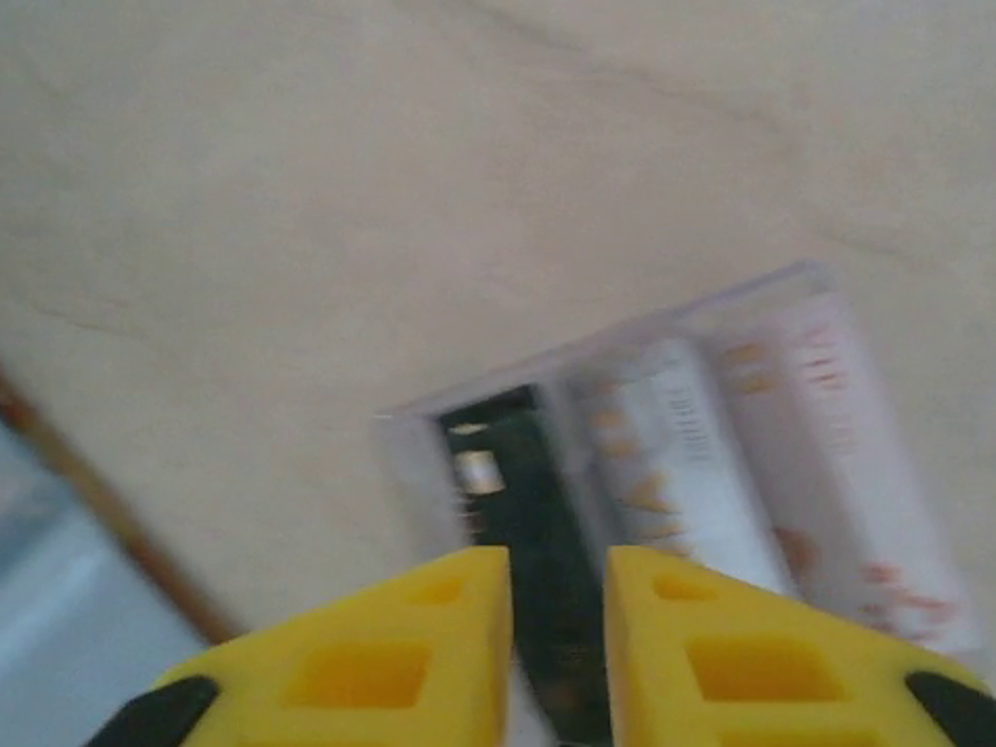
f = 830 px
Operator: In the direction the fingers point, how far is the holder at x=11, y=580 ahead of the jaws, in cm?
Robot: 9.1 cm more.
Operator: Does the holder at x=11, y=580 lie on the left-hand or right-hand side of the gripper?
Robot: Confirmed: left.
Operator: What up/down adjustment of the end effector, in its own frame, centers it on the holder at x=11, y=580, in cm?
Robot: You'd move 9.5 cm down.
